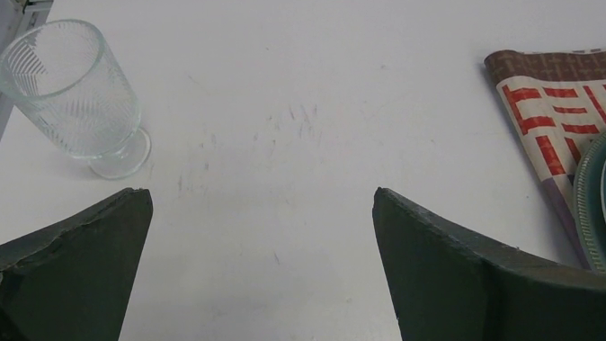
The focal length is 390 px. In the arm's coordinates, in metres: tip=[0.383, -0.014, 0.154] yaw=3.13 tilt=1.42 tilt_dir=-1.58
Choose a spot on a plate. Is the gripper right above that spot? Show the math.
Plate: pixel (602, 256)
Going straight down, the gripper lands at: (270, 281)
Offset right in the picture ≈ 0.201 m
Offset up in the picture ≈ 0.003 m
Picture right, in the arm's axes = (cos(yaw), sin(yaw)) = (cos(3.13), sin(3.13)) = (-1.000, 0.012)
Picture up, in the arm's axes = (-sin(yaw), cos(yaw)) = (-0.012, -1.000)
Move = offset right * picture right + offset up * picture up = 0.201 * (-1.000, 0.012) + 0.003 * (-0.012, -1.000) = (-0.201, -0.001) m
Goal = tip + move = (0.383, -0.014) + (-0.201, -0.001) = (0.182, -0.015) m
Distance to move = sqrt((-0.201)^2 + (-0.001)^2) = 0.201 m
Lined up (within 0.02 m)? 0.201 >= 0.02, so no
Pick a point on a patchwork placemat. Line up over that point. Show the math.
Patchwork placemat: pixel (567, 92)
Going straight down, the gripper lands at: (270, 281)
Offset right in the picture ≈ 0.250 m
Offset up in the picture ≈ 0.147 m
Picture right, in the arm's axes = (cos(yaw), sin(yaw)) = (cos(3.13), sin(3.13)) = (-1.000, 0.012)
Picture up, in the arm's axes = (-sin(yaw), cos(yaw)) = (-0.012, -1.000)
Move = offset right * picture right + offset up * picture up = 0.250 * (-1.000, 0.012) + 0.147 * (-0.012, -1.000) = (-0.252, -0.144) m
Goal = tip + move = (0.383, -0.014) + (-0.252, -0.144) = (0.131, -0.158) m
Distance to move = sqrt((-0.252)^2 + (-0.144)^2) = 0.290 m
Lined up before moving (within 0.02 m)? 0.290 >= 0.02, so no
